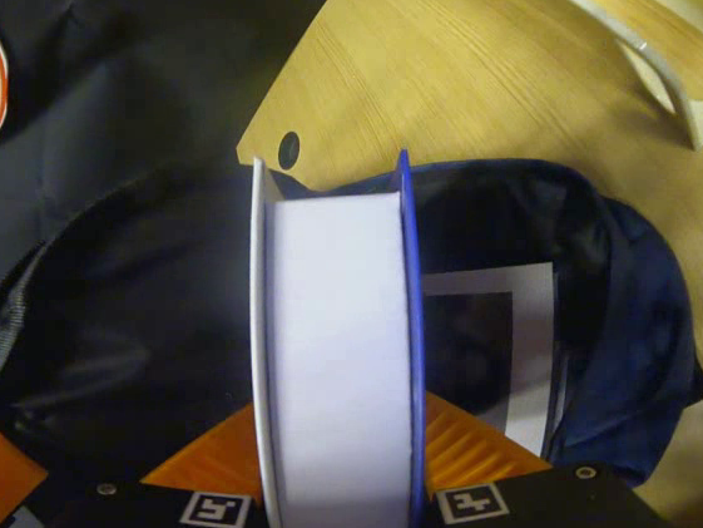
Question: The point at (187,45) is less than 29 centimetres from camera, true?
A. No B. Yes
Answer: A

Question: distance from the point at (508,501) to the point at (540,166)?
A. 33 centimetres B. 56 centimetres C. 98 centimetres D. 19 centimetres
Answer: D

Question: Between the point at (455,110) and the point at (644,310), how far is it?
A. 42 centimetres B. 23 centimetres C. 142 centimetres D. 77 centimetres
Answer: B

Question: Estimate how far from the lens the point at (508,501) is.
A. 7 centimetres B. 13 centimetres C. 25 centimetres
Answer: A

